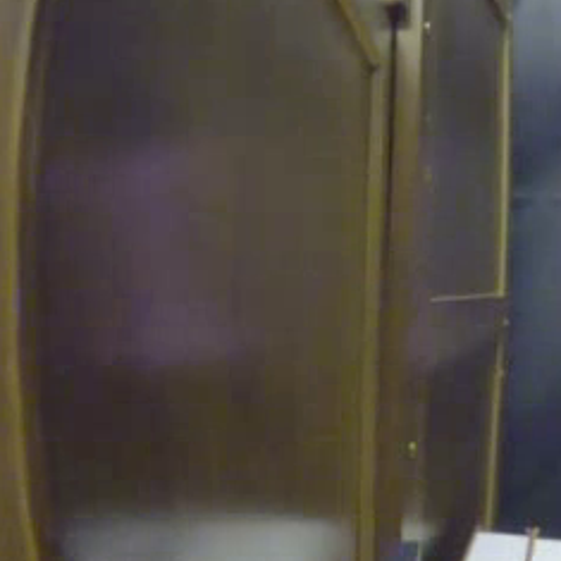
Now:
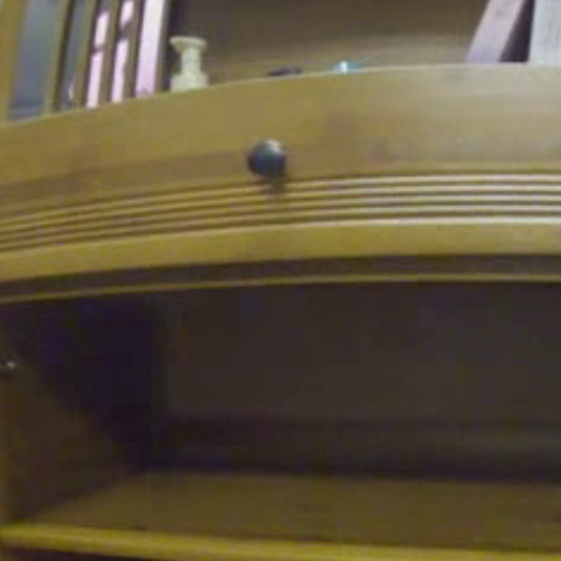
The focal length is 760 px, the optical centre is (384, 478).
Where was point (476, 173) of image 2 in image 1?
out of view
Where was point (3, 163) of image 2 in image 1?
out of view
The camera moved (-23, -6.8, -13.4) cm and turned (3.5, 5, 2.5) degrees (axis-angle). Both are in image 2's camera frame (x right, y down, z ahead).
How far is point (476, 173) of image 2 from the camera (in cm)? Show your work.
In image 1: out of view, so can't triangulate
Depth ≈ 44.1 cm
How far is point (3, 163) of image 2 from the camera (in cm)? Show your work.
In image 1: out of view, so can't triangulate
Depth ≈ 48.1 cm
